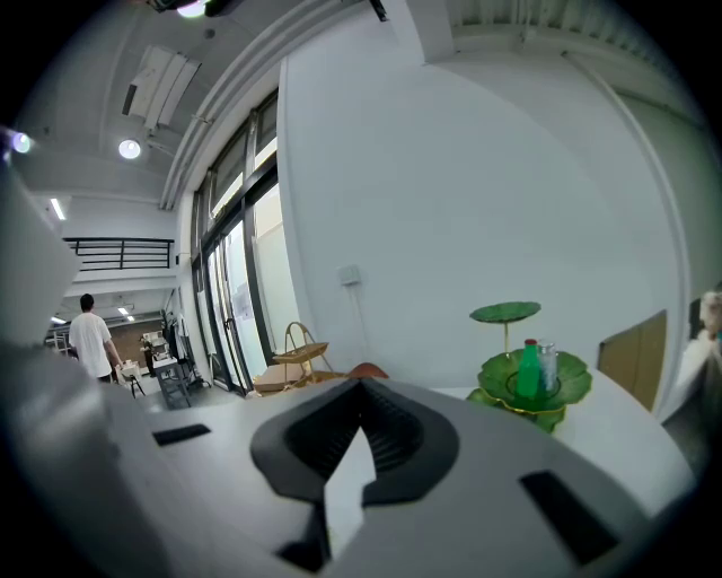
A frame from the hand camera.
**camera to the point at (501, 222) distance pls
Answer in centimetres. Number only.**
51.4

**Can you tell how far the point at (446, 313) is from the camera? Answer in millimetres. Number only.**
632

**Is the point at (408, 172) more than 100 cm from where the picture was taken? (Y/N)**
N

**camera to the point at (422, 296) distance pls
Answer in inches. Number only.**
26.3

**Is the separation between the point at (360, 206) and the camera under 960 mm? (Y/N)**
Y

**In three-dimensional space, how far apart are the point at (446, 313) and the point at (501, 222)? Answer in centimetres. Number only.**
41.3

